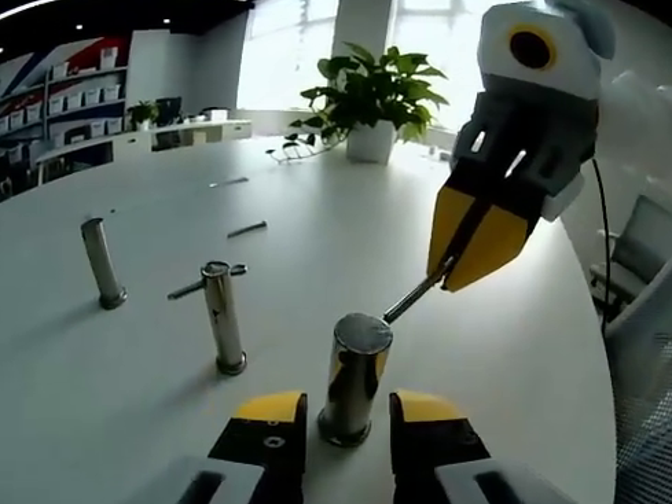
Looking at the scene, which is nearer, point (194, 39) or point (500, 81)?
point (500, 81)

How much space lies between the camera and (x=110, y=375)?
121 mm

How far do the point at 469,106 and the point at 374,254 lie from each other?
2392 millimetres

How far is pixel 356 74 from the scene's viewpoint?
28.14 inches

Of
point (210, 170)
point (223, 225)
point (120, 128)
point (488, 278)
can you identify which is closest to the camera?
point (488, 278)

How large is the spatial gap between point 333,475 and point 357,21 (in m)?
3.27

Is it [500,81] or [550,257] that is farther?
[550,257]

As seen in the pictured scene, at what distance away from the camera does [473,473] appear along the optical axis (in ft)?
0.16

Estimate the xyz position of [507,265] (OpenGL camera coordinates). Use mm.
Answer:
(204, -14, -305)

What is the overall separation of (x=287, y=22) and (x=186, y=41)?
2.70 meters

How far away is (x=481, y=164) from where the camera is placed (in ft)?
0.46

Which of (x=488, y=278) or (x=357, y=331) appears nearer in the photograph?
(x=357, y=331)

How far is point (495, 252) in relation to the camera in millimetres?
118

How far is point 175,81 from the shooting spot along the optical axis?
4216mm

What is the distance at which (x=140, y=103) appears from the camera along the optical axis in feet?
7.93

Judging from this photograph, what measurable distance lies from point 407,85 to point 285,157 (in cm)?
38.4

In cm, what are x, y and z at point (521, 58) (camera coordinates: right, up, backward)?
(9.8, 10.6, -10.7)

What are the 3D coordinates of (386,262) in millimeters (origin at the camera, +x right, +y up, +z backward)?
(49, -10, -277)

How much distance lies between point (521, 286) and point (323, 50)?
342.8 cm

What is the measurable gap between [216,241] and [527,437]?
30.9cm

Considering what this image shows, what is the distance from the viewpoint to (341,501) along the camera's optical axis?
0.09 m

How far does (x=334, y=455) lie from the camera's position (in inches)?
4.28

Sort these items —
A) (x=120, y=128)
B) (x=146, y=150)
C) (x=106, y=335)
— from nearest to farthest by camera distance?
(x=106, y=335), (x=146, y=150), (x=120, y=128)
